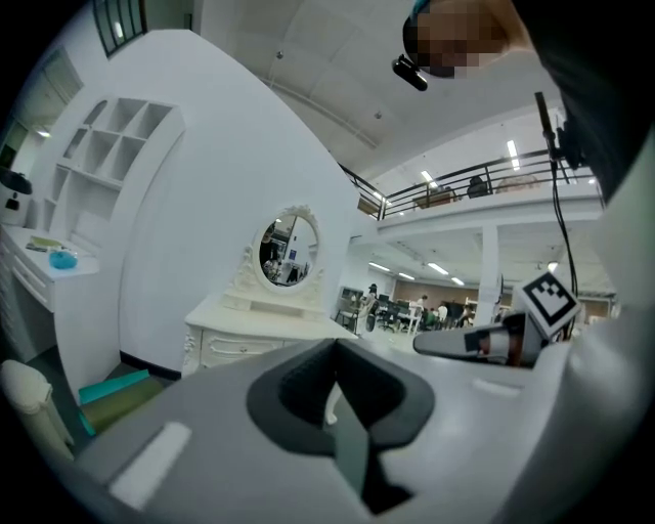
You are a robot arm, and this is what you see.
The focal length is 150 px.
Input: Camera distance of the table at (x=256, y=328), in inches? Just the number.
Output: 27.9
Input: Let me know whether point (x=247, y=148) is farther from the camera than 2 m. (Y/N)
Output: N
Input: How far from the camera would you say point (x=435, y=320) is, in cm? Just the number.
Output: 557.9
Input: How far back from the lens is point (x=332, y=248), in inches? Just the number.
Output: 52.7
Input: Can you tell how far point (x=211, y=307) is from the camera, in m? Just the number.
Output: 0.734
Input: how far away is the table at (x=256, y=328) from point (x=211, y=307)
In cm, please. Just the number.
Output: 30.8
